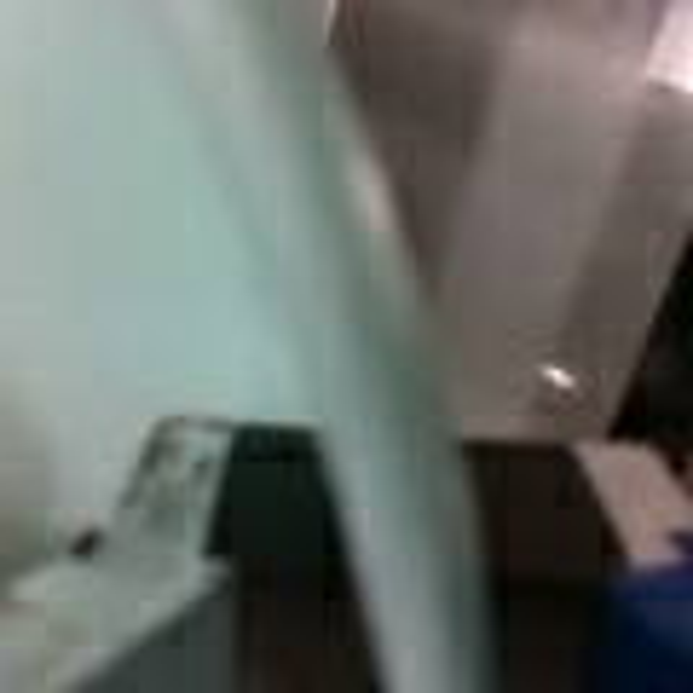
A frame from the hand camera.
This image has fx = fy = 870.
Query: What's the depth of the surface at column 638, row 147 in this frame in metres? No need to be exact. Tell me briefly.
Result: Somewhere near 0.22 metres.
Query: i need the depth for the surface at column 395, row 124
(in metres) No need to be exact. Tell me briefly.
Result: About 0.23 metres.
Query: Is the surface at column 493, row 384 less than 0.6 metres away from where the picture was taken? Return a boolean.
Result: true
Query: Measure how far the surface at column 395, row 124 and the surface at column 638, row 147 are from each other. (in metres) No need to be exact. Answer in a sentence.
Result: It comes to 0.06 metres.
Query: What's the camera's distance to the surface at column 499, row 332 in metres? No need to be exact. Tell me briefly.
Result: About 0.24 metres from the camera.
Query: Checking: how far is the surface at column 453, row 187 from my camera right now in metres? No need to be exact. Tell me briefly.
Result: Depth: 0.23 metres.
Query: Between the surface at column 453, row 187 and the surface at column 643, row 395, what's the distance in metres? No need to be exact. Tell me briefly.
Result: Roughly 0.07 metres in a straight line.
